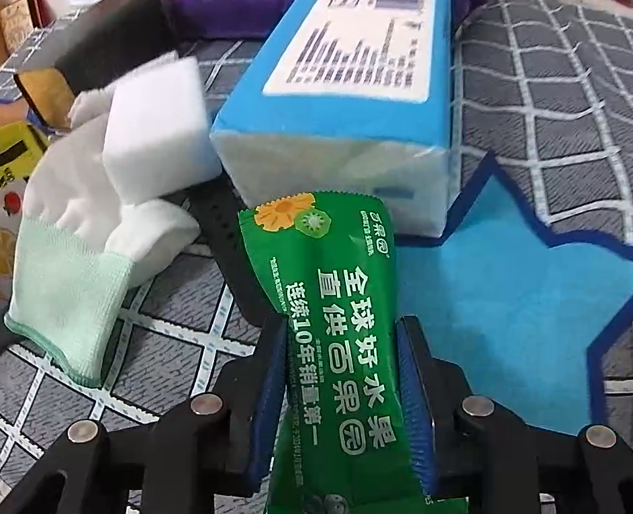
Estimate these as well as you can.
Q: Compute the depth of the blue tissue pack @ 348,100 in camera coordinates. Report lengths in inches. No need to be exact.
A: 6 inches
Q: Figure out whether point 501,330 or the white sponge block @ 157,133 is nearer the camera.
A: Point 501,330
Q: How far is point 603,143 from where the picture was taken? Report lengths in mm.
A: 169 millimeters
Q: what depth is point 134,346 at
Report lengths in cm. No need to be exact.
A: 16 centimeters
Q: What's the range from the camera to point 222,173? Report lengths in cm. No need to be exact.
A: 19 centimeters
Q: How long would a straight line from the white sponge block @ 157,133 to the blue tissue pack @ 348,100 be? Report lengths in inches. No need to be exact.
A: 3 inches
